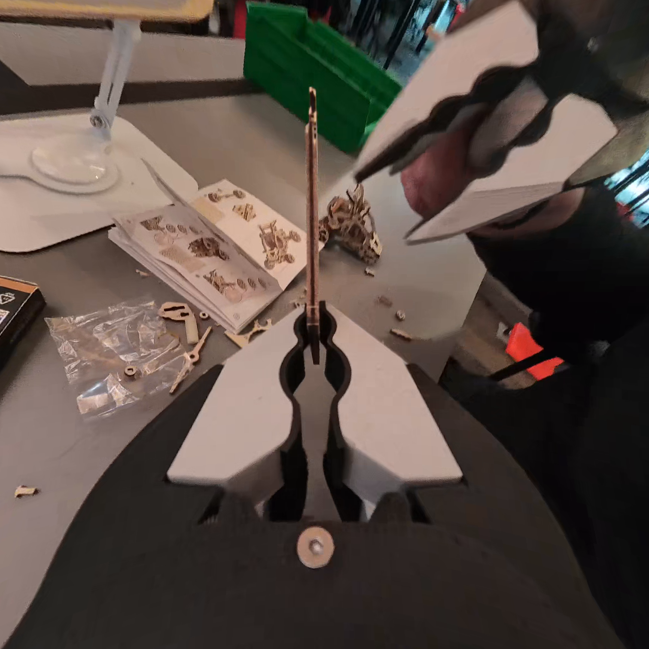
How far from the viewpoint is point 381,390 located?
0.085 m

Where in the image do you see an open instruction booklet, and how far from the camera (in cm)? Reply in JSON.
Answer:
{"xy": [214, 247], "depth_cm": 34.0}

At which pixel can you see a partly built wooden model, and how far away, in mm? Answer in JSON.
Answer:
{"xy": [350, 227], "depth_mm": 435}

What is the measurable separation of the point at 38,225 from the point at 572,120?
0.396 metres

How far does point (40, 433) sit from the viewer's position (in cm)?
20.2

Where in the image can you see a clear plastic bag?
(113, 352)

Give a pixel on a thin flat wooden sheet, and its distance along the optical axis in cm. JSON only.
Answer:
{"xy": [312, 212], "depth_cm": 11.2}

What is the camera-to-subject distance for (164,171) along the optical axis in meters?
0.385

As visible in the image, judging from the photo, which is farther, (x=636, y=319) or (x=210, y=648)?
(x=636, y=319)

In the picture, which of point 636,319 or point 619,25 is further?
point 636,319

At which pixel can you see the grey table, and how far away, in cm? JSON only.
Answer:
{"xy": [55, 465], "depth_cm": 19.6}

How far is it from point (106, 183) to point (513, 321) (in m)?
2.153

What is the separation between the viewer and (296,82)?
1.927 feet

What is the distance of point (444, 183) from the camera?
18.7 cm

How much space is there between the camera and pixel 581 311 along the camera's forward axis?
328 millimetres

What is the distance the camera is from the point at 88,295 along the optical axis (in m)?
0.266

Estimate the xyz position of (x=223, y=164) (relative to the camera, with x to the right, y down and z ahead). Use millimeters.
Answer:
(-148, -233, 448)

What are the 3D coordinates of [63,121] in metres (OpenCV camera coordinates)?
(-0.309, -0.238, 0.360)

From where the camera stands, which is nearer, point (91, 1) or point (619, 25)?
point (619, 25)

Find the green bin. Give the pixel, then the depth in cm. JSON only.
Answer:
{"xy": [307, 68], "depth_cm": 56.2}

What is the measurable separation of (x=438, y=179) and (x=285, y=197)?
32.4 cm

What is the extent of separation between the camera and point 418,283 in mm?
486

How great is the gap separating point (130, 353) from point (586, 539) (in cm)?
35.7
